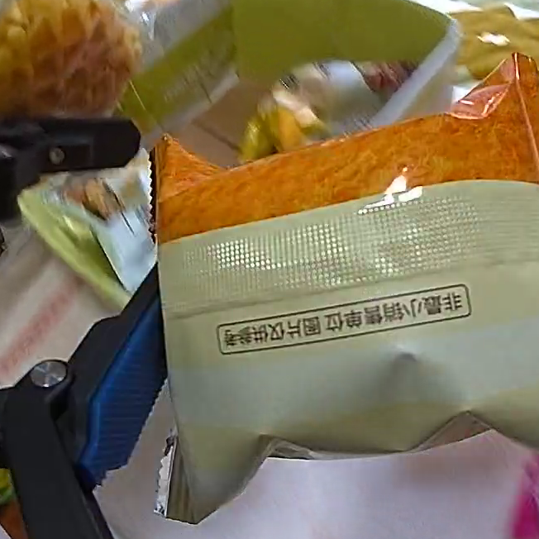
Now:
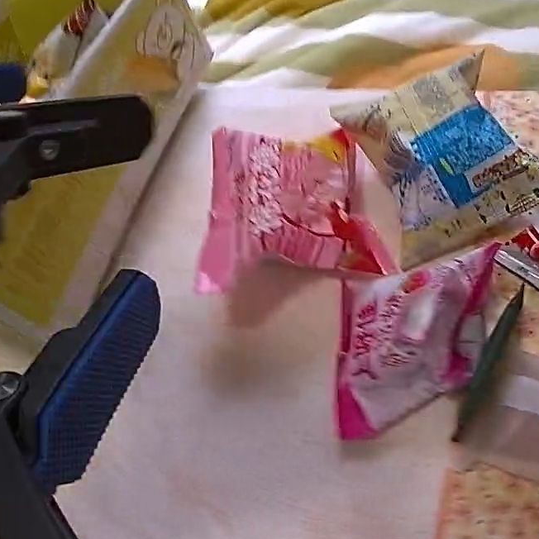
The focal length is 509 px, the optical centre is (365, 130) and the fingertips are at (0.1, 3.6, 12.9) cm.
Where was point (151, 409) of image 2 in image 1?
[322, 476]
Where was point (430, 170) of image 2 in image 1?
out of view
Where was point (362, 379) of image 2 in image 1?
out of view
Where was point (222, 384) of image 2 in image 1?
[407, 469]
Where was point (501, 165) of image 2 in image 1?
out of view
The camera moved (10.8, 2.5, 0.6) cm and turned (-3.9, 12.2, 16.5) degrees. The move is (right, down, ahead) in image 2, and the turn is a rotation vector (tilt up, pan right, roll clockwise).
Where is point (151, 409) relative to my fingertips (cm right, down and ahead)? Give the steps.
Same point in image 1: (322, 476)
Lens distortion: too large to triangulate
Depth ≈ 25.7 cm
Right of the camera ≈ -13.1 cm
Down from the camera ≈ 17.0 cm
From the fingertips = (right, down, depth) - fingertips = (-13.1, 17.0, 25.7) - (0.1, 3.6, 12.9) = (-13.2, 13.4, 12.8) cm
Is that point where the fingertips would close? no
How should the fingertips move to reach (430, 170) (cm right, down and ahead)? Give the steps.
Same point in image 1: out of view, so can't triangulate
Depth ≈ 29.1 cm
Right of the camera = (x - centre x) × depth / focal length = (430 - 365) × 29.1 / 509 = 3.7 cm
Down from the camera = (y - centre y) × depth / focal length = (170 - 130) × 29.1 / 509 = 2.3 cm
From the fingertips = (right, down, depth) - fingertips = (3.7, 2.3, 29.1) - (0.1, 3.6, 12.9) = (3.6, -1.3, 16.2) cm
Is that point where the fingertips would close? no
